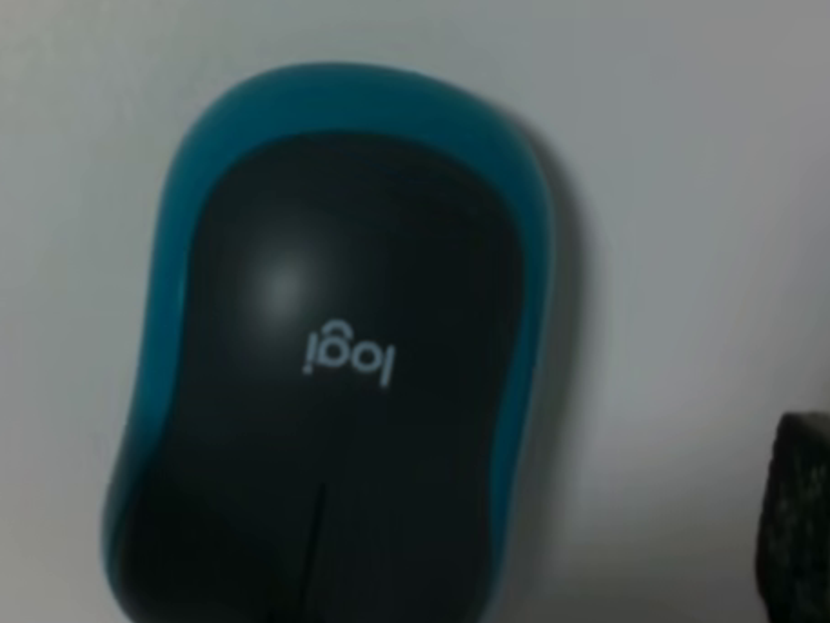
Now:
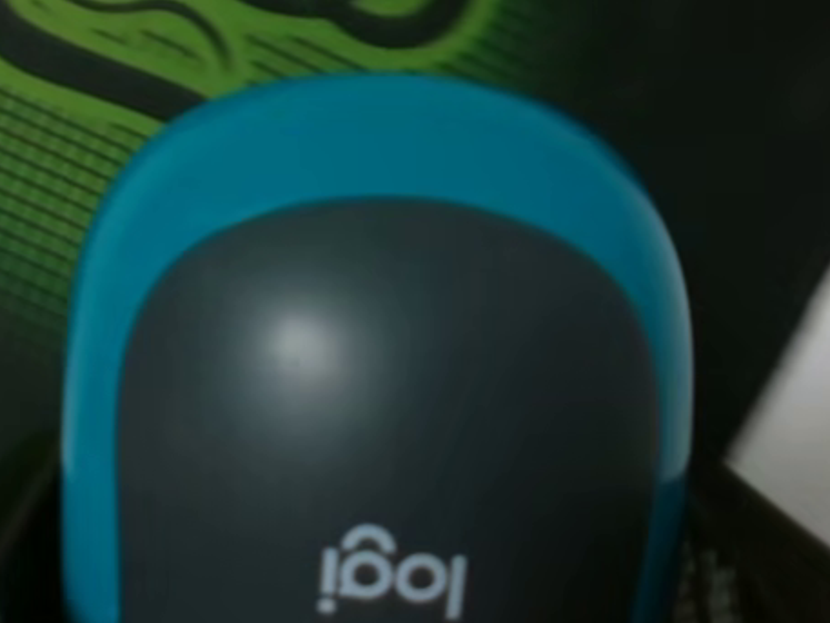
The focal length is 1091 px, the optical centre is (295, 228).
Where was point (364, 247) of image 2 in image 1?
moved
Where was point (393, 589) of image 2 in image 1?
moved
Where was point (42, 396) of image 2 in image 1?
out of view
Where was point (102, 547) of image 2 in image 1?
moved
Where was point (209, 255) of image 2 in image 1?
moved
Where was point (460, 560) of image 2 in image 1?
moved
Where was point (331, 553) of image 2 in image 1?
moved
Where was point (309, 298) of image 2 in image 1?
moved
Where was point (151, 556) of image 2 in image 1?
moved
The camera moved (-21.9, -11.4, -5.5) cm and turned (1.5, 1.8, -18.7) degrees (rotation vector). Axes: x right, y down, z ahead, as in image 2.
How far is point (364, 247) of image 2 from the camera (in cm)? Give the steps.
In image 1: it moved, so can't triangulate
Estimated depth ≈ 8.7 cm
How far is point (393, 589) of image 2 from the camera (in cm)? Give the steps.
In image 1: it moved, so can't triangulate
Estimated depth ≈ 8.6 cm
